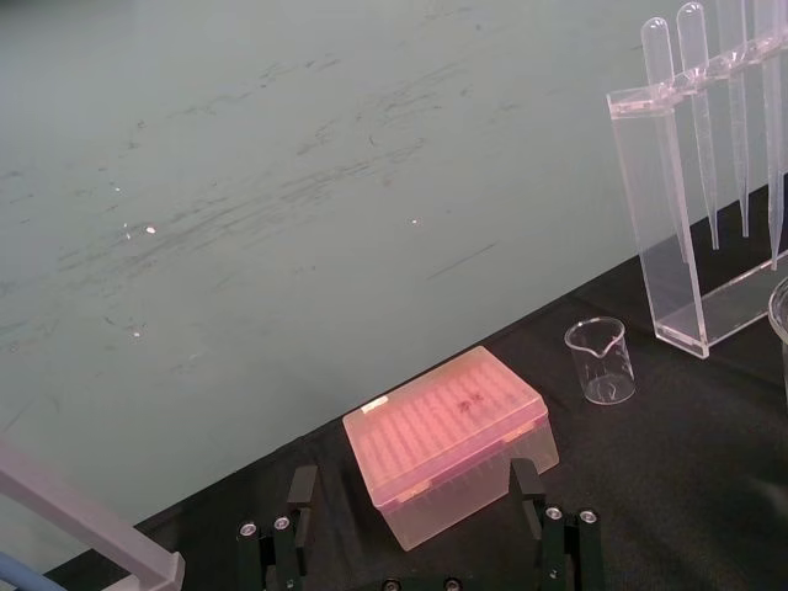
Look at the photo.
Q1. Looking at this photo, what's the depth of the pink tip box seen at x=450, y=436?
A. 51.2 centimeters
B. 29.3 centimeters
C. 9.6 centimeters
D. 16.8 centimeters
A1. B

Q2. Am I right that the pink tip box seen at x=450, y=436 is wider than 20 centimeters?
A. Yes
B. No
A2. B

